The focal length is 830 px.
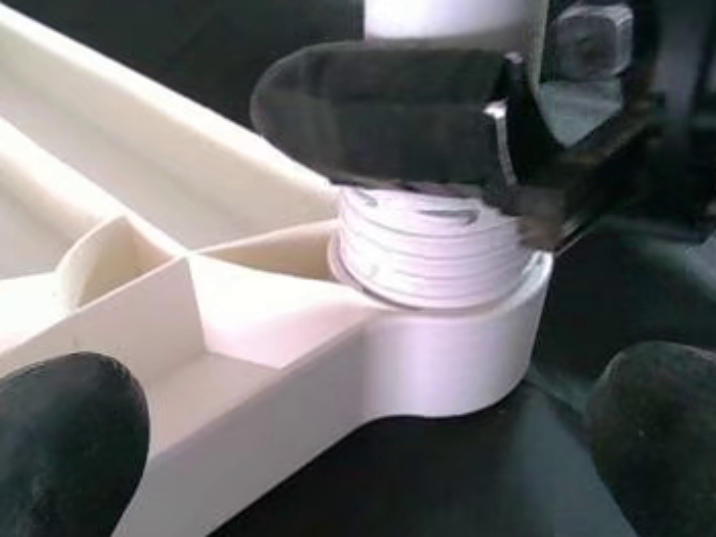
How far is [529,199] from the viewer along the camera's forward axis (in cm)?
14.2

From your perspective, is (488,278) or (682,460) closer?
(682,460)

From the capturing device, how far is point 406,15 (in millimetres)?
163

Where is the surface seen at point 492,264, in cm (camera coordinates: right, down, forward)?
(3.0, -0.1, 19.2)

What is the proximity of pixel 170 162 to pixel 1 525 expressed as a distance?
0.760 feet

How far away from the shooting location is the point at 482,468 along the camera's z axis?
0.215m

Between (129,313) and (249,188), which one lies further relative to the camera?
(249,188)

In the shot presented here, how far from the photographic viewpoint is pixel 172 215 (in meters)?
0.270

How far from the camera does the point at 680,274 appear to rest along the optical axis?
0.269m

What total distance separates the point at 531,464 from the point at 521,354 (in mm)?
29

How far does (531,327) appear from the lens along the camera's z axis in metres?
0.216

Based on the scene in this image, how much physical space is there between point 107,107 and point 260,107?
0.154 metres

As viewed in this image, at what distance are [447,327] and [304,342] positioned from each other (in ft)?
0.112

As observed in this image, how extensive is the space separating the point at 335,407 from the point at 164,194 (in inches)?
4.34

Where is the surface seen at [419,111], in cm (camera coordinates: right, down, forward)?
(1.0, -2.6, 14.4)

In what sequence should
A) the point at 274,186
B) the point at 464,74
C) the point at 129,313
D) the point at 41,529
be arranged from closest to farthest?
the point at 41,529
the point at 464,74
the point at 129,313
the point at 274,186

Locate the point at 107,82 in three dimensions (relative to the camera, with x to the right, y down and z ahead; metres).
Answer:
(-0.090, -0.066, 0.299)

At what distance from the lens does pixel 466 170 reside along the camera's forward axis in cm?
14.4

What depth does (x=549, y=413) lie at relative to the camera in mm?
229

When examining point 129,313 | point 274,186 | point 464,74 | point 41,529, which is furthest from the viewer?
point 274,186

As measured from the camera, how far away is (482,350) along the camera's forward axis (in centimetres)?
20.7

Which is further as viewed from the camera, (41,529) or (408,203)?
(408,203)
